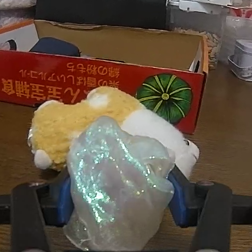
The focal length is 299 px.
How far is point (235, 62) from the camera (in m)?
0.53
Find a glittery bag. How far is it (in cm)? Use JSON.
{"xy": [115, 177], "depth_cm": 10.9}
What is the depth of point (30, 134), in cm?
23.1
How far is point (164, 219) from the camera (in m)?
0.19
